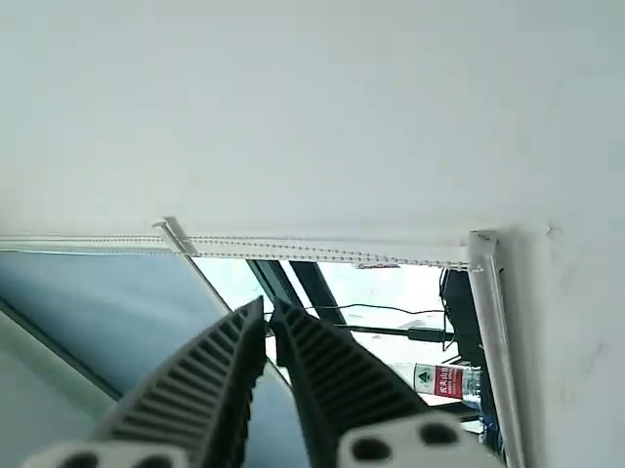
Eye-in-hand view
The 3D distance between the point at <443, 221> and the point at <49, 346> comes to 170.4 centimeters.
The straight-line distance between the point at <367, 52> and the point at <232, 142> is 22.1 centimeters.
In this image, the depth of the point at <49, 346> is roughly 169.1 centimeters.
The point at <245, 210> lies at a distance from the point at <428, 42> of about 34.4 centimeters.
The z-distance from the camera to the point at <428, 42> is 40.3 centimeters.
